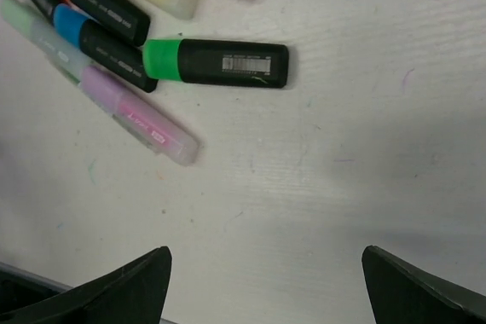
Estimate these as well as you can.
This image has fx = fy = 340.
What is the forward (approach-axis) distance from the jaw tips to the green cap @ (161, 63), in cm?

12.7 cm

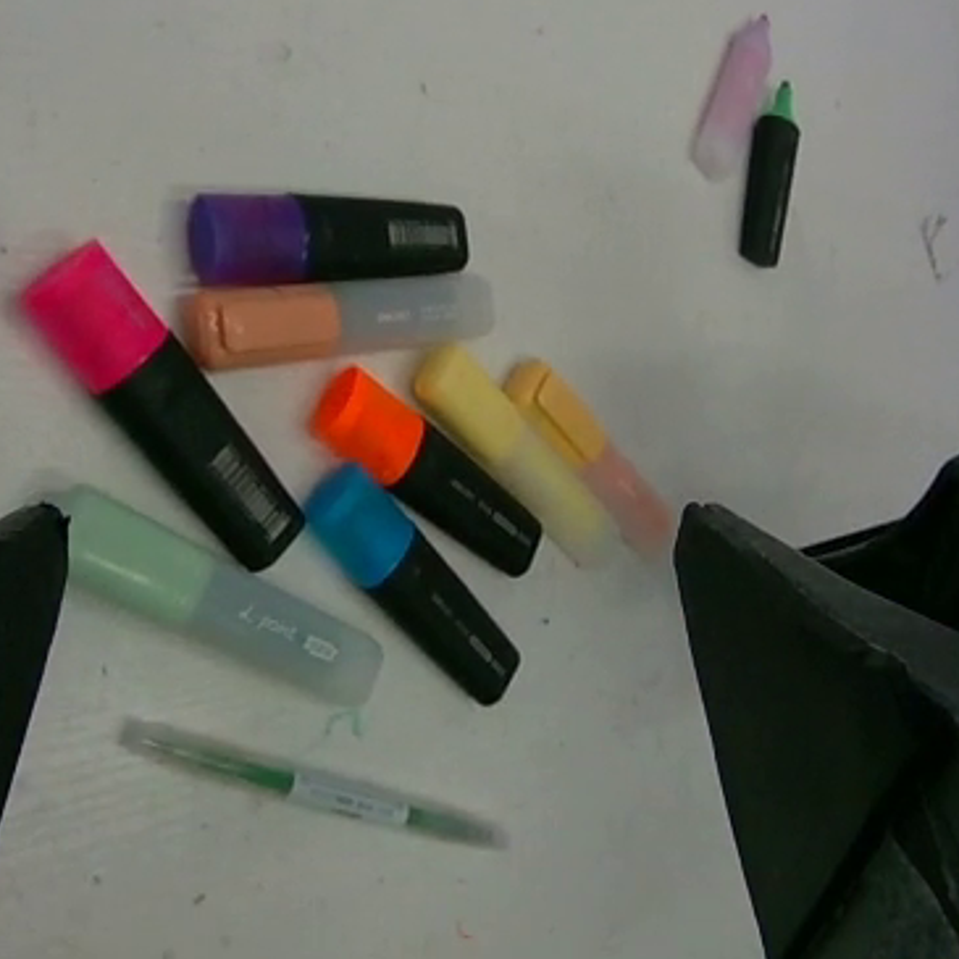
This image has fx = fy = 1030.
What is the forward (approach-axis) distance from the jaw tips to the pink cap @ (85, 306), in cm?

10.4 cm

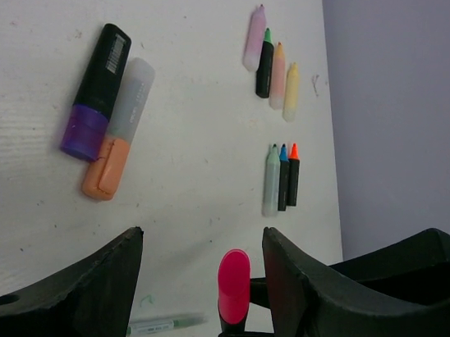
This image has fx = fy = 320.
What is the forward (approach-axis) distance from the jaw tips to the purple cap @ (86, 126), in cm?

9.0 cm

